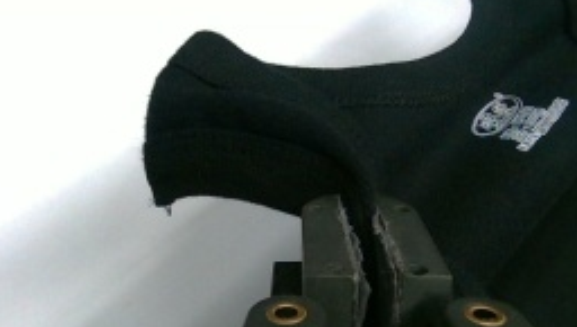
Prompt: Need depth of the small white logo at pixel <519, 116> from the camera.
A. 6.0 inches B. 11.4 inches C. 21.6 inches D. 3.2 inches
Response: A. 6.0 inches

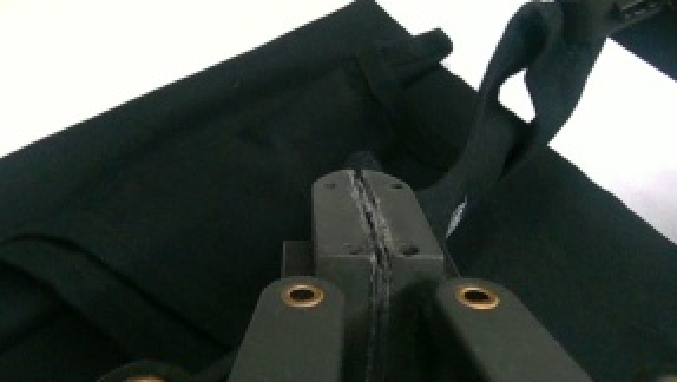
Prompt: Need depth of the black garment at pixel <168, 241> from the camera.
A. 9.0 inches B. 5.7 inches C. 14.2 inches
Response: A. 9.0 inches

